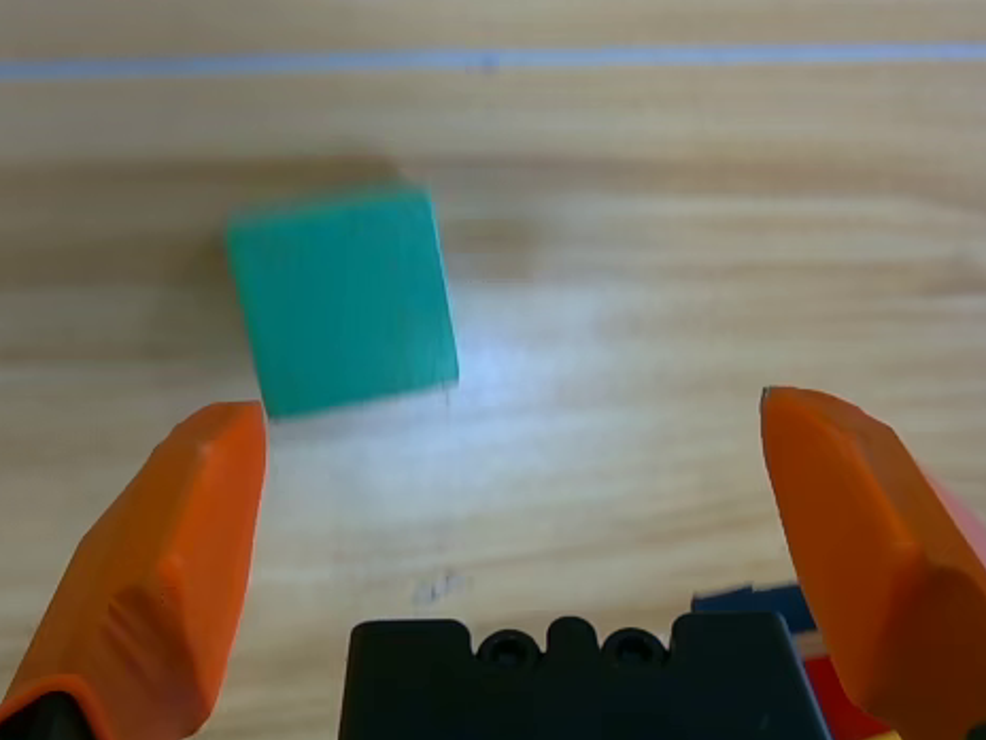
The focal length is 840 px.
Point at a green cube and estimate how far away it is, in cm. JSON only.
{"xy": [343, 298], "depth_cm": 16.4}
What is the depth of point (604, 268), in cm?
21.6
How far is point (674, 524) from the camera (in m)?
0.243
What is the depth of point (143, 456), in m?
0.206
